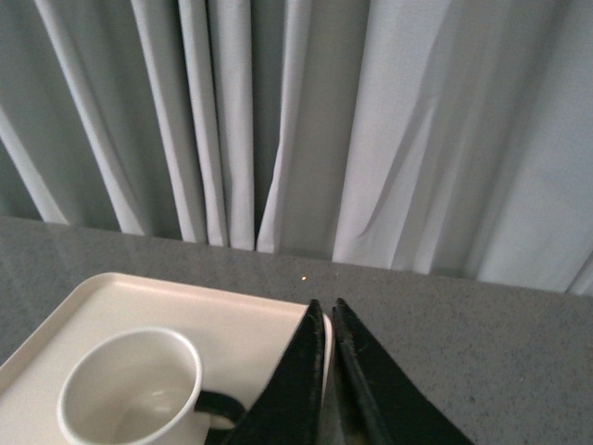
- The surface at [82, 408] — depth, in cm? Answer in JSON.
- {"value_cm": 25.9}
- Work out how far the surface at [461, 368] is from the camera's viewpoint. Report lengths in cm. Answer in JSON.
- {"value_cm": 36.8}
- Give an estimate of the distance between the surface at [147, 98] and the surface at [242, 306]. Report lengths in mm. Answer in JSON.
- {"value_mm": 274}
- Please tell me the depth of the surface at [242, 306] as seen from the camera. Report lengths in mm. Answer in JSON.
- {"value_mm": 433}
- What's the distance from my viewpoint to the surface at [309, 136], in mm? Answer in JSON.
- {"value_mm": 410}
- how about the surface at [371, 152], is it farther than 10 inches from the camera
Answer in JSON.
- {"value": true}
